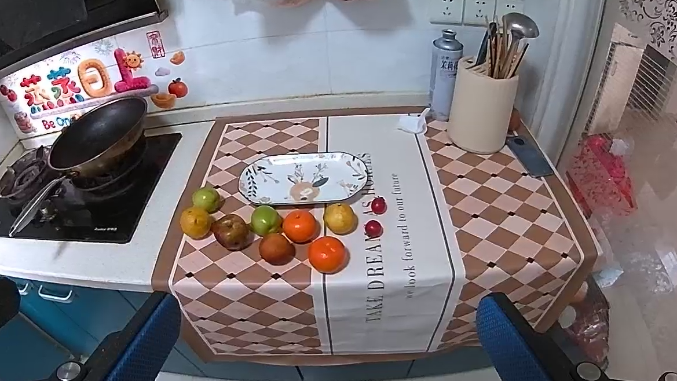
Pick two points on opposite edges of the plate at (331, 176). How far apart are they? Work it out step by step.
Actual size ~ 28.0 cm
Edge pixels: (239, 182), (368, 175)
Apparent size = sqrt((368 - 239)**2 + (182 - 175)**2) = 129 px
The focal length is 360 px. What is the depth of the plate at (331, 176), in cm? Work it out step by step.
Distance from the camera = focal length * actual size / apparent size = 360 * 28.0 / 129 = 78.1 cm
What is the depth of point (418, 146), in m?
0.854
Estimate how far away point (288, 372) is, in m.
1.004
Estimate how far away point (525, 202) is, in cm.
69.3
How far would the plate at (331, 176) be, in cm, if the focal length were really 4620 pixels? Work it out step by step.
Distance from the camera = focal length * actual size / apparent size = 4620 * 28.0 / 129 = 1002.8 cm
